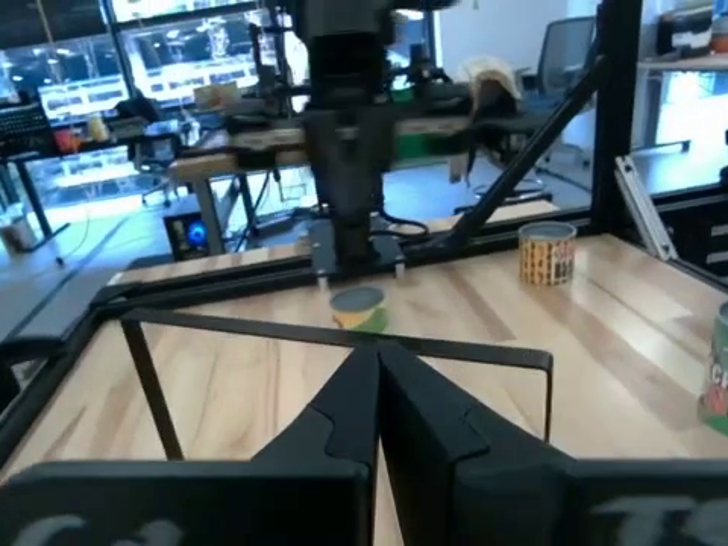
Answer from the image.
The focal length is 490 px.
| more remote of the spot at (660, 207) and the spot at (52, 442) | The spot at (660, 207) |
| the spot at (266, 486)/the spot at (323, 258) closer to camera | The spot at (266, 486) |
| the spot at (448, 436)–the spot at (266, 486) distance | 3.6 centimetres |
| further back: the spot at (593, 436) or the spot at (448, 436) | The spot at (593, 436) |
